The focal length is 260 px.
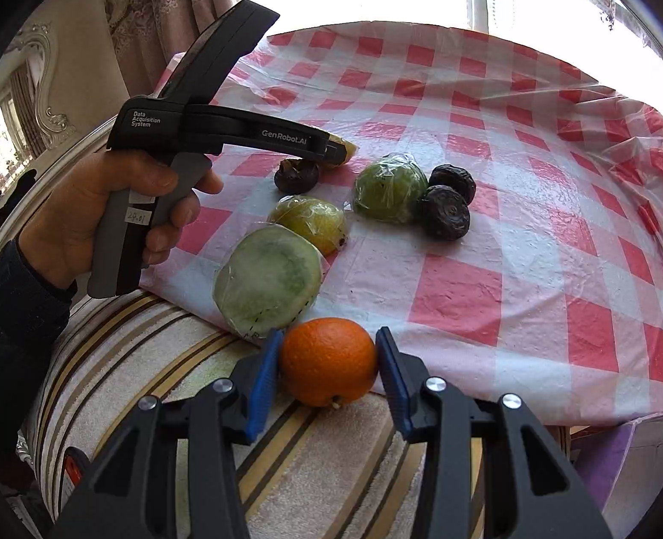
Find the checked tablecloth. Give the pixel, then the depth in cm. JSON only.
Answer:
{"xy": [502, 182], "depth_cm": 21.4}

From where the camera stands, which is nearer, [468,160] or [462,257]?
[462,257]

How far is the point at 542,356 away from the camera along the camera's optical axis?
0.11 metres

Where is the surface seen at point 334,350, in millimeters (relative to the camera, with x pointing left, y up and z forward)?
(-1, -31, 99)

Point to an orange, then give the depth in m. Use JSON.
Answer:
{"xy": [328, 360], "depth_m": 0.097}

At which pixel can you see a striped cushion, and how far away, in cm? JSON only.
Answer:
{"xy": [161, 374], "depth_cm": 11.2}

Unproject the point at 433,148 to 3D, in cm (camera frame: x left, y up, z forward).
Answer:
(-11.7, 13.9, 26.3)

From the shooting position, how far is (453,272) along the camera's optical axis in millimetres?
159

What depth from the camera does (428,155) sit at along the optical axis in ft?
0.83

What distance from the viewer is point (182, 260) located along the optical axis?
0.645ft

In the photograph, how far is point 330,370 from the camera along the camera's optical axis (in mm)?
96

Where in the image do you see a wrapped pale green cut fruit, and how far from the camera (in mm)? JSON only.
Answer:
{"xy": [268, 283], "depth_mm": 131}

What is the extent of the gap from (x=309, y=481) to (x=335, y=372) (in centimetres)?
4.8

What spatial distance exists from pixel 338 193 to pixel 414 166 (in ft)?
0.23

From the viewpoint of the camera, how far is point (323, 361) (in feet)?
0.32

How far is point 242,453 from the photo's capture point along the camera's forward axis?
0.276 ft

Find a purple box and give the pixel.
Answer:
(609, 460)

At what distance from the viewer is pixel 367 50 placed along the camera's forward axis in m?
0.43

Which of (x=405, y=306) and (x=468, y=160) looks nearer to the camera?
(x=405, y=306)

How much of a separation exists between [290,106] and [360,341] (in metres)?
0.46

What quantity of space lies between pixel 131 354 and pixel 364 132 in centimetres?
33.5

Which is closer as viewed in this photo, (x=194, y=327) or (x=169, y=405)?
(x=169, y=405)
